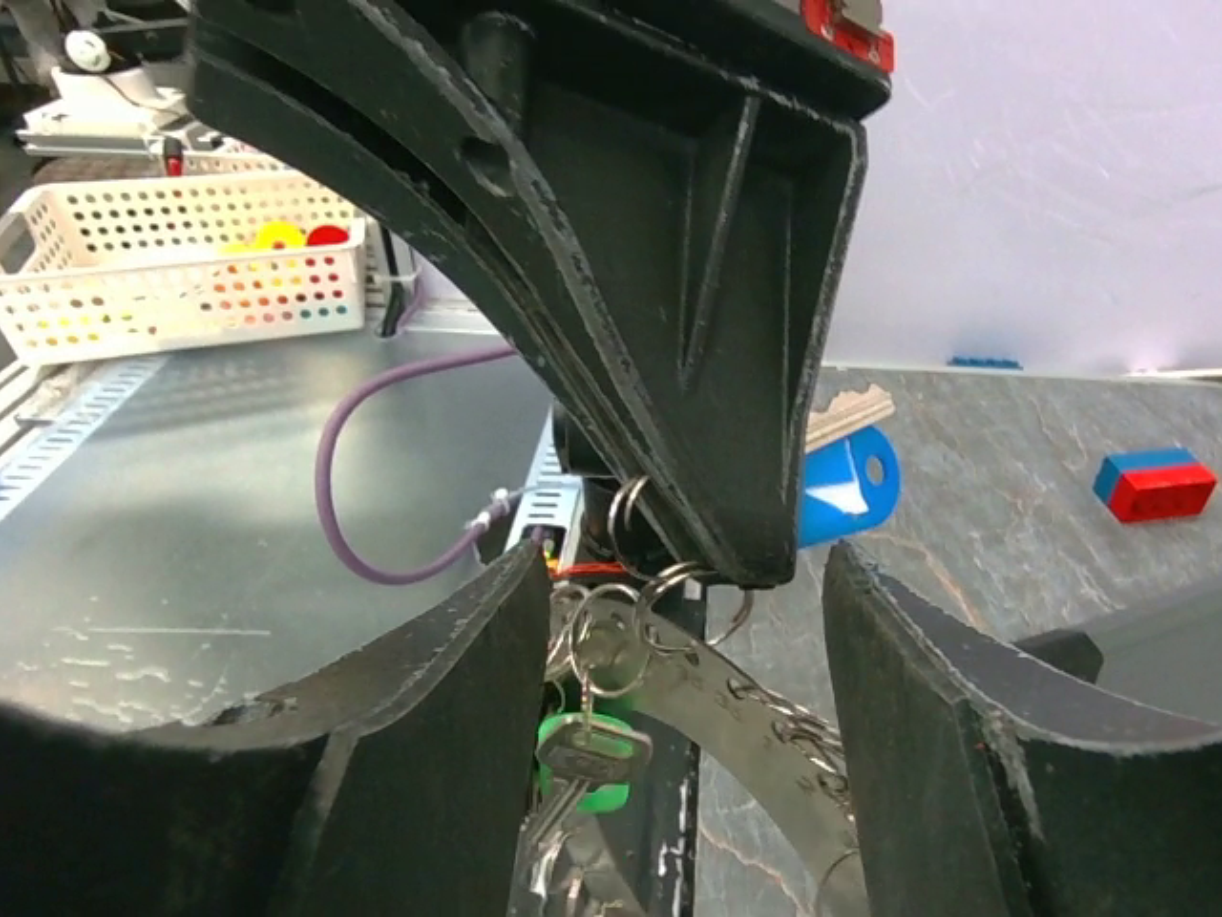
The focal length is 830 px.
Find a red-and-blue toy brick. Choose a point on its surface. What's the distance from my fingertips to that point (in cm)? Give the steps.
Where the fingertips would meet: pixel (686, 554), depth ≈ 15.0 cm
Red-and-blue toy brick: pixel (1152, 486), depth ≈ 55.4 cm
Ahead = object depth - fingertip depth = 55.4 - 15.0 = 40.4 cm
Right of the fingertips ≈ 31.1 cm
Down from the fingertips ≈ 0.0 cm
Distance = sqrt(ahead^2 + right^2 + down^2) = sqrt(40.4^2 + 31.1^2 + 0.0^2) = 51.0 cm
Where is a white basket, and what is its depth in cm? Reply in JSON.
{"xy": [123, 287], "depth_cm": 65.9}
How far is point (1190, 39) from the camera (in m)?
0.619
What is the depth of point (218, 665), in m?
0.455
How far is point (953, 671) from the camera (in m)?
0.085
